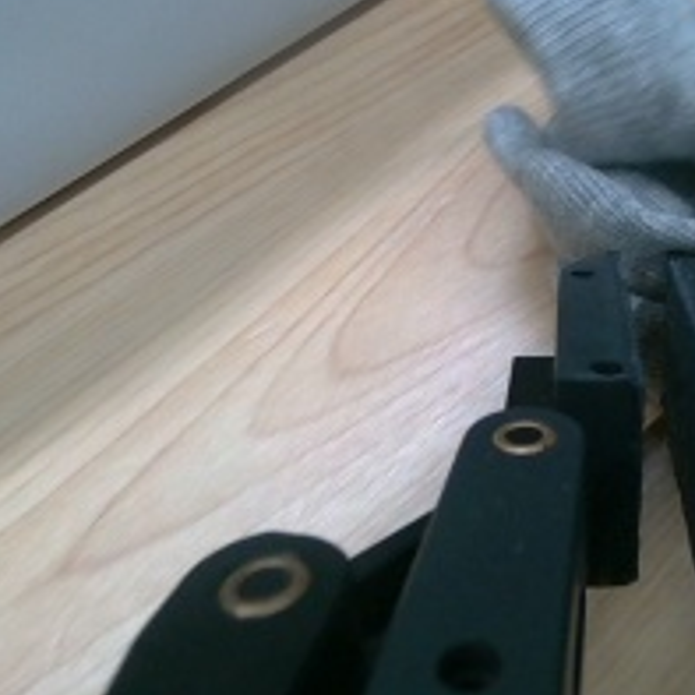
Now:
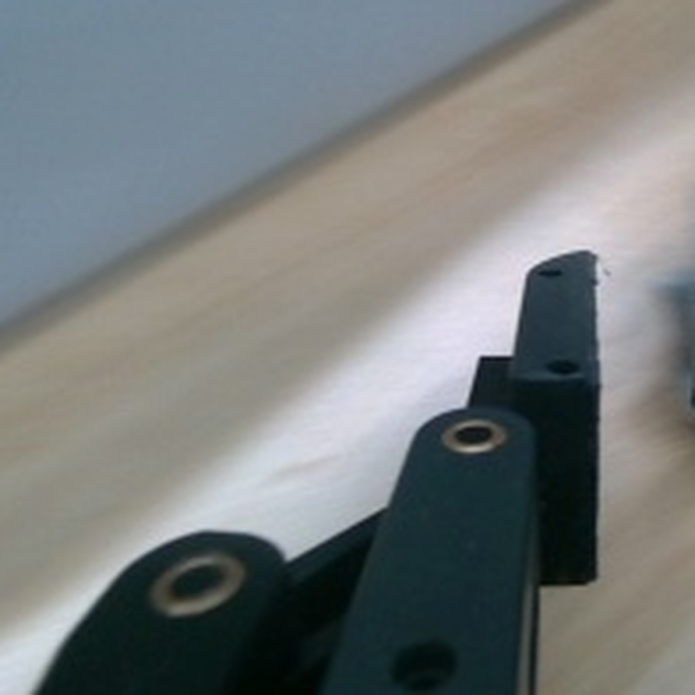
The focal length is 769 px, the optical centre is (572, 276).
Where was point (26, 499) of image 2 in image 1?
[33, 360]
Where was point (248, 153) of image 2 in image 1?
[223, 41]
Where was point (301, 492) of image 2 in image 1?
[272, 346]
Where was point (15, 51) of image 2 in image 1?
out of view
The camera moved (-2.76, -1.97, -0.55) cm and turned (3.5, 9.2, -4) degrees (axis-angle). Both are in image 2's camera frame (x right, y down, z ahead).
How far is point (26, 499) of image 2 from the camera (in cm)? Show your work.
Same point in image 1: (33, 360)
Lens distortion: small
Without the rotation = (33, 360) rotated by (-3.5, -9.2, 4) degrees = (-189, 375)
Parallax in x = -189 - 26 = -215 px
Pixels from centre = -189 - 572 = -761 px
Depth = (focal length * move right - pixels from centre * move ahead) / parallax = (769 * (-2.76) - (-761) * (-0.55)) / (-215) = (-2122.44 - 418.55) / (-215) = -2540.99 / (-215) = 11.8 cm
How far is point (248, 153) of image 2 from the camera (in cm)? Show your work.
Same point in image 1: (223, 41)
Lens distortion: small
Without the rotation = (223, 41) rotated by (-3.5, -9.2, 4) degrees = (87, 43)
Parallax in x = 87 - 248 = -161 px
Pixels from centre = 87 - 572 = -485 px
Depth = (focal length * move right - pixels from centre * move ahead) / parallax = (769 * (-2.76) - (-485) * (-0.55)) / (-161) = (-2122.44 - 266.75) / (-161) = -2389.19 / (-161) = 14.8 cm
